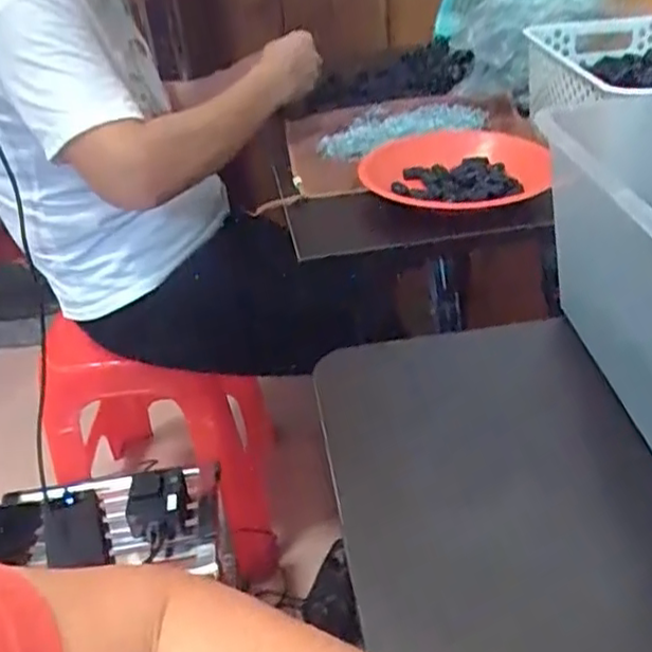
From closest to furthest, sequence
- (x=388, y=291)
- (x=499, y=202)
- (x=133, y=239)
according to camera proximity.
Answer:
(x=499, y=202) → (x=388, y=291) → (x=133, y=239)

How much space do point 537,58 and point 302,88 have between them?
321 mm

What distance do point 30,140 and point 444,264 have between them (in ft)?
1.564

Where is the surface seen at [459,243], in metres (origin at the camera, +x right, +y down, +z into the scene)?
(0.135, -0.083, 0.693)

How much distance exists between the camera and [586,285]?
1.450 ft

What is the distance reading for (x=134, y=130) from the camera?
74.4cm

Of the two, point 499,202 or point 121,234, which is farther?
point 121,234

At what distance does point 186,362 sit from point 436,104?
0.502 m

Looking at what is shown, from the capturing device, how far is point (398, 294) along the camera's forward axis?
738mm

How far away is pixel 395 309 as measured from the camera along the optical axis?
0.764 m

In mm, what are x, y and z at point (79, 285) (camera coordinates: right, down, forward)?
(-333, -55, 928)

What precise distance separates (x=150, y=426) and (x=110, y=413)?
157mm

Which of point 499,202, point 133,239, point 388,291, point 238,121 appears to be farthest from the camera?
point 133,239

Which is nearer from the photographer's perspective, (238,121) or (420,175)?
(420,175)

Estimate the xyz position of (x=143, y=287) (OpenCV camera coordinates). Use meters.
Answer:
(-0.255, -0.054, 0.957)

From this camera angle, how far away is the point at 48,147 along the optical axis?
75.7 centimetres

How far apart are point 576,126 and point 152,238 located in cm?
59.5

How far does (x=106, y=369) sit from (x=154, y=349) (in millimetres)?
92

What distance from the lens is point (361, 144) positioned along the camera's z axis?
866 millimetres

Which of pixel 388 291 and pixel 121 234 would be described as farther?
pixel 121 234

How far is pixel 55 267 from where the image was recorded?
0.920m

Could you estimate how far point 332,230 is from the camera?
757 millimetres

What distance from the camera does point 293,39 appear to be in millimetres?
928
